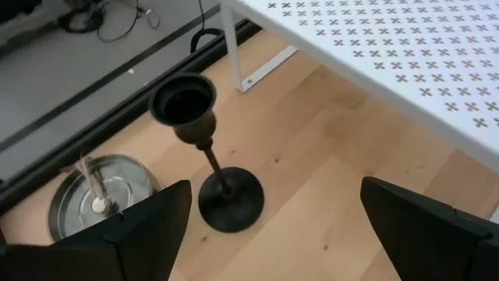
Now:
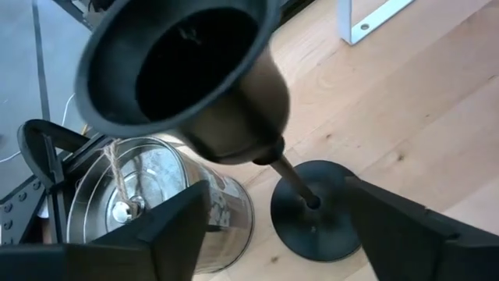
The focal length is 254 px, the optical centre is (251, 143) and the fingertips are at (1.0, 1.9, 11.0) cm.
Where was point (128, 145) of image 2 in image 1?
[94, 161]
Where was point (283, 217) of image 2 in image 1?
[208, 208]
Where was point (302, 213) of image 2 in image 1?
[222, 200]
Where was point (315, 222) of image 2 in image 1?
[229, 204]
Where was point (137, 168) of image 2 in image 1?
[101, 178]
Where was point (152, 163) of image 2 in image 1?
[118, 172]
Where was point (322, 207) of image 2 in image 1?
[233, 194]
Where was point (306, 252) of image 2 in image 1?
[224, 227]
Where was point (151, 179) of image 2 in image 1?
[118, 183]
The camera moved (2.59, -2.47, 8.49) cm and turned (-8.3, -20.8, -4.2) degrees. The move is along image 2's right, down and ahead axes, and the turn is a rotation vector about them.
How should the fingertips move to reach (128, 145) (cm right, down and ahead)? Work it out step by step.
Match in image 1: (94, 161)
Lens distortion: small
Without the rotation = (94, 161) rotated by (8.3, 20.8, 4.2) degrees = (202, 117)
Shift in x = 202 - 128 = 74 px
Pixels from centre = 202 - 251 = -49 px
Depth = (focal length * move right - pixels from centre * move ahead) / shift = (254 * 2.59 - (-49) * 8.49) / 74 = (657.86 - (-416.01)) / 74 = 1073.87 / 74 = 14.5 cm
Right of the camera = (x - centre x) * depth / focal length = (128 - 251) * 14.5 / 254 = -7.0 cm
Down from the camera = (y - centre y) * depth / focal length = (145 - 143) * 14.5 / 254 = 0.1 cm
From the fingertips = (right, down, depth) - fingertips = (-7.0, 0.1, 14.5) - (1.0, 1.9, 11.0) = (-8.0, -1.8, 3.5) cm
Between the fingers? no
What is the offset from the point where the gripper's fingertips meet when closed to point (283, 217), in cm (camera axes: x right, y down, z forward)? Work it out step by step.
Match in image 1: (208, 208)
Lens distortion: small
Without the rotation = (208, 208) rotated by (8.3, 20.8, 4.2) degrees = (298, 170)
Shift in y = 170 - 217 = -47 px
Pixels from centre = 170 - 143 = 27 px
Depth = (focal length * move down - pixels from centre * move ahead) / shift = (254 * (-2.47) - 27 * 8.49) / (-47) = (-627.38 - 229.23) / (-47) = -856.61 / (-47) = 18.2 cm
Right of the camera = (x - centre x) * depth / focal length = (283 - 251) * 18.2 / 254 = 2.3 cm
Down from the camera = (y - centre y) * depth / focal length = (217 - 143) * 18.2 / 254 = 5.3 cm
From the fingertips = (right, down, depth) - fingertips = (2.3, 5.3, 18.2) - (1.0, 1.9, 11.0) = (1.3, 3.4, 7.2) cm
Between the fingers? no
